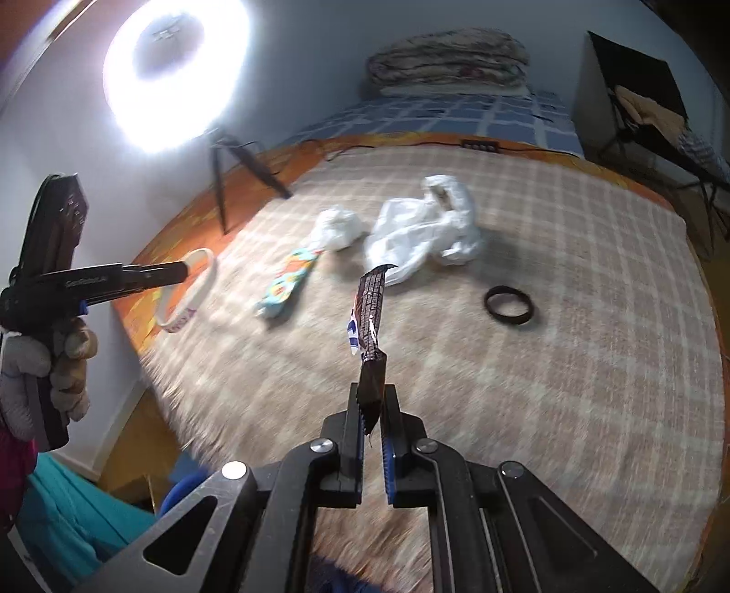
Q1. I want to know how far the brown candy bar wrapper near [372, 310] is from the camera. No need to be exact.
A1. Depth: 12 centimeters.

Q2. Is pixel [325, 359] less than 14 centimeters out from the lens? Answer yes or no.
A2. no

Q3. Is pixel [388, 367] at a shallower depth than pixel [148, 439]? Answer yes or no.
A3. yes

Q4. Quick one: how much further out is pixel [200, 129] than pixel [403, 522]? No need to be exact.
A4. That's about 18 centimeters.

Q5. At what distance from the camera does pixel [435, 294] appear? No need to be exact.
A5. I'd say 23 centimeters.

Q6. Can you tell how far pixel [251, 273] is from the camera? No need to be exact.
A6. Roughly 32 centimeters.

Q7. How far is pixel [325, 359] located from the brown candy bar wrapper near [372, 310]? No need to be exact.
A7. Best guess: 11 centimeters.

